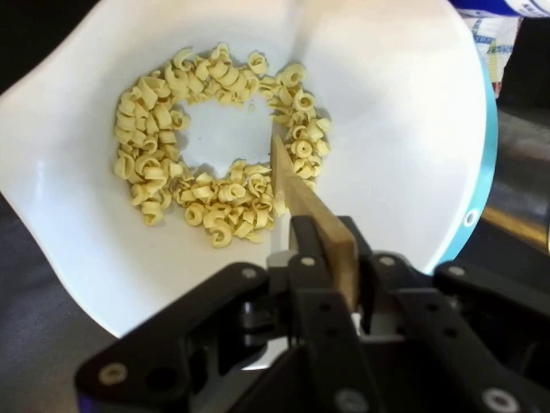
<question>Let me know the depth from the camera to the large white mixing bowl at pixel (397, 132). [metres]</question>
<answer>It's about 0.345 metres away.</answer>
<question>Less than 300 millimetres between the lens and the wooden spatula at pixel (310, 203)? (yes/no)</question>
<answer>yes</answer>
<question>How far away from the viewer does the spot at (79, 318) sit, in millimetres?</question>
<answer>421 millimetres from the camera.</answer>
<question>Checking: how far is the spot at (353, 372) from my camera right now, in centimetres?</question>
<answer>Its depth is about 7.7 centimetres.</answer>
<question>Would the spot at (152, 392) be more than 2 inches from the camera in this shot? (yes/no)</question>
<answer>yes</answer>
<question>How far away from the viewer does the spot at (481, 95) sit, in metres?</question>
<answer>Close to 0.282 metres.</answer>
